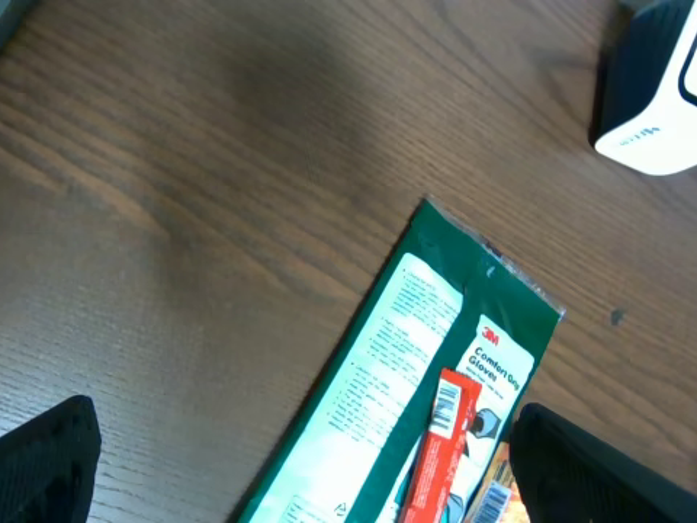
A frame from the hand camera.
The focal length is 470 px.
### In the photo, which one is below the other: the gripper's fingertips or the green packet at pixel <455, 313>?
In the photo, the gripper's fingertips are below the green packet at pixel <455, 313>.

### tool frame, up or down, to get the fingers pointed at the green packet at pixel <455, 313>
For pointing at the green packet at pixel <455, 313>, the required vertical shift in the gripper's frame is down.

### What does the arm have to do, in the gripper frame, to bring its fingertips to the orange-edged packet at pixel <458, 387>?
You'd move 9.7cm to the right, 13.3cm down and 16.6cm forward.

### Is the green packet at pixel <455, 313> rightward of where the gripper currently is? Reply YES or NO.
YES

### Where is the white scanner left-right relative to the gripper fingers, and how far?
Looks like 26.9cm to the right.

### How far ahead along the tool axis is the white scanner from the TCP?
Around 29.0cm to go.

